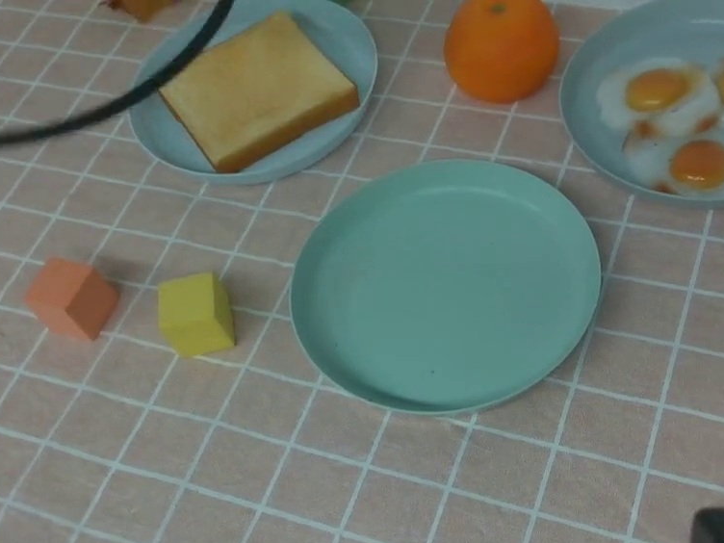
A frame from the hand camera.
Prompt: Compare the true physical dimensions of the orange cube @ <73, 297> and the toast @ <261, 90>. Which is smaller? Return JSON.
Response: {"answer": "orange cube"}

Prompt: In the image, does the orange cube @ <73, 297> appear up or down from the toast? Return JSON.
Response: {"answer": "down"}

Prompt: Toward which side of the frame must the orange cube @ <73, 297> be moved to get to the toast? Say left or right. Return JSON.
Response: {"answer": "right"}

